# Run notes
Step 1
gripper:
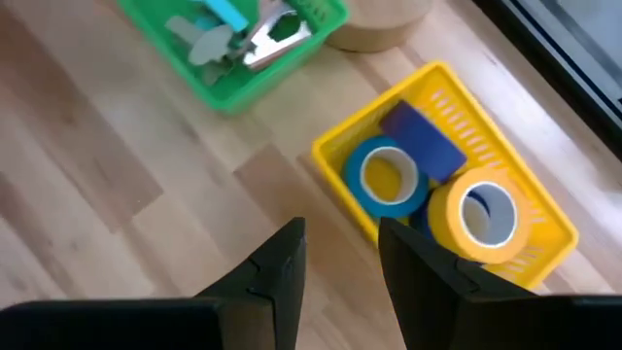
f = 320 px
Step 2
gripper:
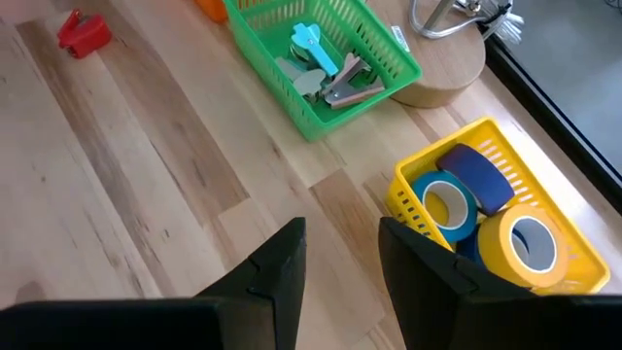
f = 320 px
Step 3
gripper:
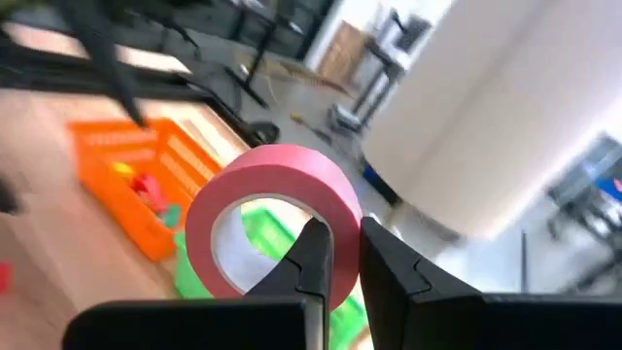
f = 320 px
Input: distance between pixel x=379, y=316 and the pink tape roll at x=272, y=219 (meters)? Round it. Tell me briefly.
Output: Looks like 0.27 m.
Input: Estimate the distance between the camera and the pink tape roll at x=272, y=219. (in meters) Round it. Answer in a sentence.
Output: It's roughly 0.33 m from the lens.
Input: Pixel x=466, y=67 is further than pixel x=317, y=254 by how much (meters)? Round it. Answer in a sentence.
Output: That's about 0.13 m.
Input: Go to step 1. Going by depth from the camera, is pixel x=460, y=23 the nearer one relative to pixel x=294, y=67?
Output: No
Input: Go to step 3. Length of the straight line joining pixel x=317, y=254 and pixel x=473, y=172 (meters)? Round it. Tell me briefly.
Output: Close to 0.18 m.
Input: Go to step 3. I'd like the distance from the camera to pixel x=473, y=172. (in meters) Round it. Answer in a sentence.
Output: It's about 0.22 m away.
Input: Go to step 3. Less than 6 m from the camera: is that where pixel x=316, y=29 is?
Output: Yes
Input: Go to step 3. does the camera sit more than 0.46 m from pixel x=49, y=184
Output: No
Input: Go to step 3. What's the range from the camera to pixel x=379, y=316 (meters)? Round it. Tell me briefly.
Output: 0.08 m or so.
